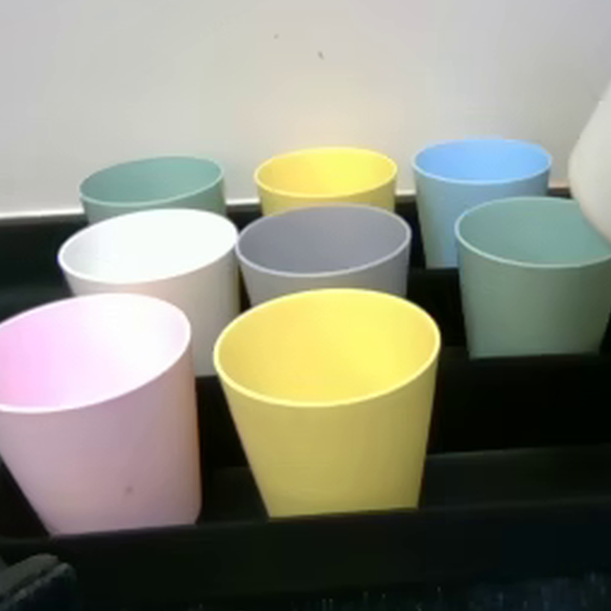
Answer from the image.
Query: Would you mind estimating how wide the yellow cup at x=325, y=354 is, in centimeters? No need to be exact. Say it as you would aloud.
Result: Six centimetres.
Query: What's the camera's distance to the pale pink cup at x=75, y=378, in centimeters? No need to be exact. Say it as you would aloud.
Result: Thirty centimetres.
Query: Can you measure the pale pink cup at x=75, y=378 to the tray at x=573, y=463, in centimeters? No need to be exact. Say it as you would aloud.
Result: Twenty-one centimetres.
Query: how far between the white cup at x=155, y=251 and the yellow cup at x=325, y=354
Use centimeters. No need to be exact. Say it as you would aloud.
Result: Eleven centimetres.
